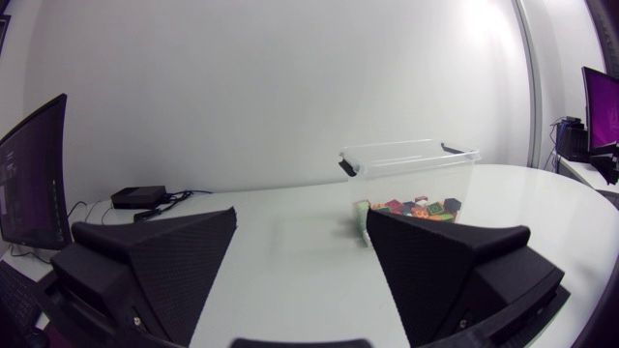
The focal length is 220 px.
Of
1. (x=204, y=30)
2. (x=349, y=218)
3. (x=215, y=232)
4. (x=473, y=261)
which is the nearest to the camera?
(x=473, y=261)

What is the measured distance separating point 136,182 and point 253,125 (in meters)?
0.62

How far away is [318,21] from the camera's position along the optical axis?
681mm

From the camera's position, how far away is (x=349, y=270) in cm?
34.0

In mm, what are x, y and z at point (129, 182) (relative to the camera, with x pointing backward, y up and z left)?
(-785, -114, 793)

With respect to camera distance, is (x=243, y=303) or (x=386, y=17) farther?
(x=386, y=17)

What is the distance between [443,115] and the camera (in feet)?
2.51

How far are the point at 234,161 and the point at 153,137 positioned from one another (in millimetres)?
372

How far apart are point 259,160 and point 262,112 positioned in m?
0.17

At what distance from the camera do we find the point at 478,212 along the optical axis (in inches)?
16.53

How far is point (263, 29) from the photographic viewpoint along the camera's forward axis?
68.1 centimetres

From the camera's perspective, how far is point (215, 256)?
81 mm

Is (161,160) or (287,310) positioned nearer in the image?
(287,310)

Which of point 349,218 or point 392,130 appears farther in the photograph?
point 392,130

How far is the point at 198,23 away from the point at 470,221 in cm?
107.2

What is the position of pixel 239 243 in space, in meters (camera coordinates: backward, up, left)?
(-0.455, -0.193, 0.138)

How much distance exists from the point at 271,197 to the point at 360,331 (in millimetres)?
541

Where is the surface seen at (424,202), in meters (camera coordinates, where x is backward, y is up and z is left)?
(-0.364, -0.085, -0.235)

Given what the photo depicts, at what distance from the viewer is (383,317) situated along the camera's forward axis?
8.84 inches

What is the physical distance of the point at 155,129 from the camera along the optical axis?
74.1 cm

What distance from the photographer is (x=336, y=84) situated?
0.73 m

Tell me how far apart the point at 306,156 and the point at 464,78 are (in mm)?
796

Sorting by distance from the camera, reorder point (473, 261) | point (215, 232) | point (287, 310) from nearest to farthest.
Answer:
point (473, 261), point (215, 232), point (287, 310)
